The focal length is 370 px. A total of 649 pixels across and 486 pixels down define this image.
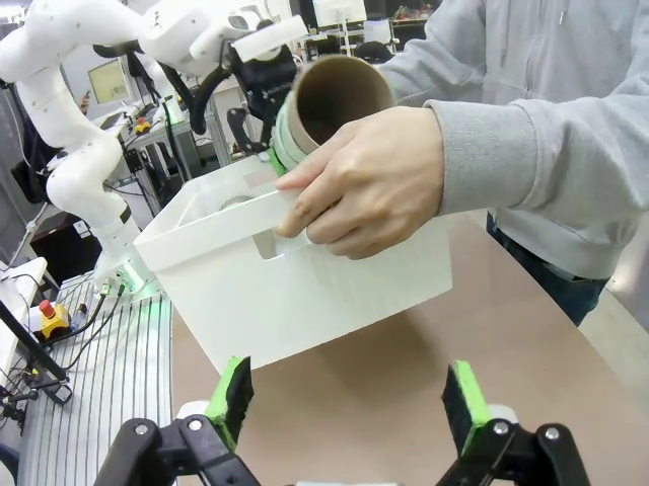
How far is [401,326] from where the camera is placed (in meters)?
0.529

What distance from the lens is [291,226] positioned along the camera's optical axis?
0.902 ft

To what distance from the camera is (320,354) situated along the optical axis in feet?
1.684

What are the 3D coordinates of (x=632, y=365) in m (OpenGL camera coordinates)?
(1.441, -0.527, -1.211)

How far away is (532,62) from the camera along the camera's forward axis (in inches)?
16.65

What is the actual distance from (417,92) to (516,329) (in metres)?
0.415

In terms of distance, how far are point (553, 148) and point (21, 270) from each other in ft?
4.394

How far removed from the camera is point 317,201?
0.255m

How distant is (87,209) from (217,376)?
529 mm

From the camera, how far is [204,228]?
293 millimetres

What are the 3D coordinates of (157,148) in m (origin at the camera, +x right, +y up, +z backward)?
(-1.229, 0.767, -2.401)

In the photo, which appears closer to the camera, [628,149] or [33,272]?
[628,149]

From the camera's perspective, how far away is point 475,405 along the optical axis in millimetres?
97

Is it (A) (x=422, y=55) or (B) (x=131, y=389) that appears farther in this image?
(B) (x=131, y=389)

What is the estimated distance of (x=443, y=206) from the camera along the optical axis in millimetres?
255

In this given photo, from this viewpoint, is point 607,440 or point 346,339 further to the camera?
point 346,339

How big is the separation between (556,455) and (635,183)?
0.331 metres
